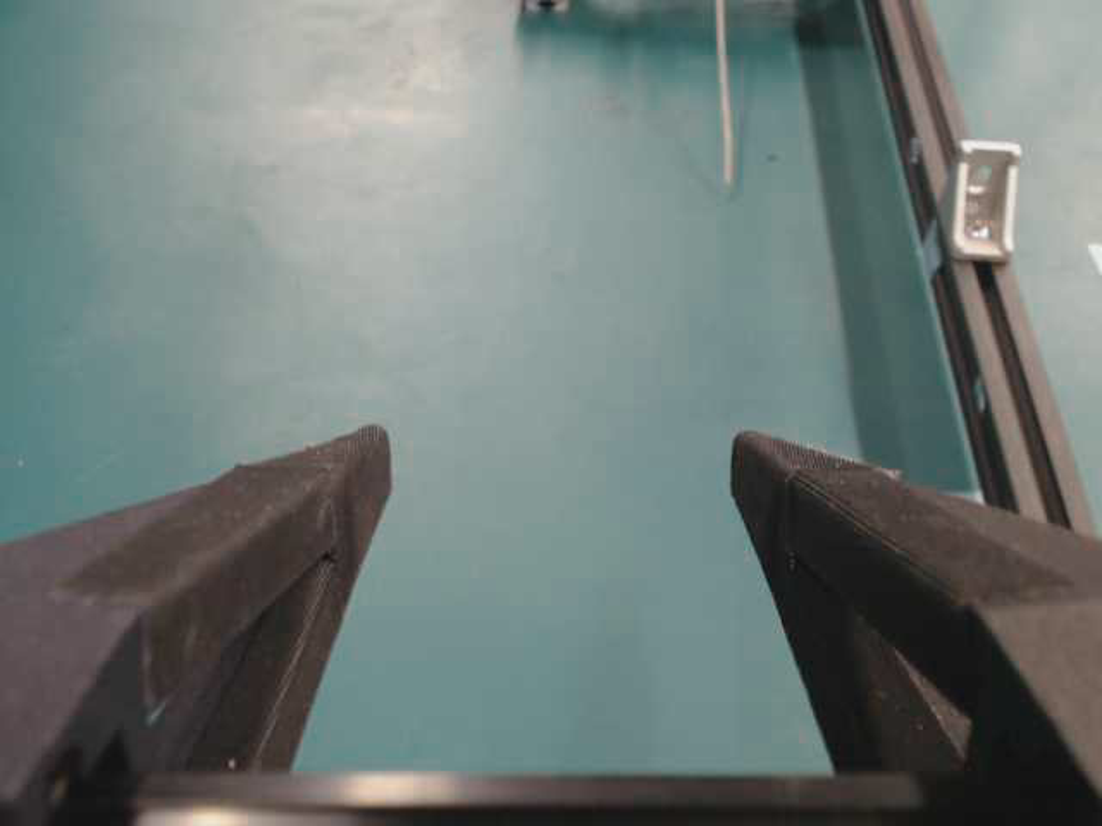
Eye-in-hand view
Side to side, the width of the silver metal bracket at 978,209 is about 2.2 centimeters.
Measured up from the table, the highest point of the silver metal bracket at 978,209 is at 6.5 centimeters.
